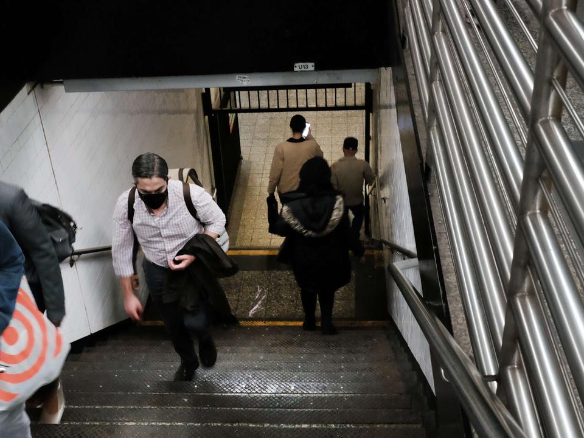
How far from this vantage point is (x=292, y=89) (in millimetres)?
11663

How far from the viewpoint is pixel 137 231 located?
378 centimetres

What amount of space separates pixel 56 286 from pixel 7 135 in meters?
1.49

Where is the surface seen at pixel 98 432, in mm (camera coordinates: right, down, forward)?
(-909, 1000, 3308)

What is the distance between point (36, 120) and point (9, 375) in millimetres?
2616

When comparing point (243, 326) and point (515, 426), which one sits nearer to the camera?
point (515, 426)

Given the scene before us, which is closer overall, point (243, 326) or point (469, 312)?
point (469, 312)

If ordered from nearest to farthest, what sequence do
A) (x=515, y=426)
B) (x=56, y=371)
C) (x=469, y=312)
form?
1. (x=515, y=426)
2. (x=469, y=312)
3. (x=56, y=371)

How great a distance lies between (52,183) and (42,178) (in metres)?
0.14

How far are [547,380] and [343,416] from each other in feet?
8.41

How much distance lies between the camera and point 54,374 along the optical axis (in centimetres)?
261

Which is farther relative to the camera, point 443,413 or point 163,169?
point 163,169

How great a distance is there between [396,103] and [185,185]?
118 centimetres

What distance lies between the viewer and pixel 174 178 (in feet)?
15.7

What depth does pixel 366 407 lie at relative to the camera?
373 cm

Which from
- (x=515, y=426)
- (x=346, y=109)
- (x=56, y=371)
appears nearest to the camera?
(x=515, y=426)

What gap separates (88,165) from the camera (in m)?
5.38

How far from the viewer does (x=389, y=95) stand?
5.50 m

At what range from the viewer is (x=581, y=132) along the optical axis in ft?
3.09

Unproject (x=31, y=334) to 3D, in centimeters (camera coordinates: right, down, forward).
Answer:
(-91, 41, 246)

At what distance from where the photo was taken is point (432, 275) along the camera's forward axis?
233cm

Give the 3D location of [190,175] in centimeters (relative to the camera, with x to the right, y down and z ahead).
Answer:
(-65, -28, 456)

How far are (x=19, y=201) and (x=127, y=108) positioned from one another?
354 centimetres
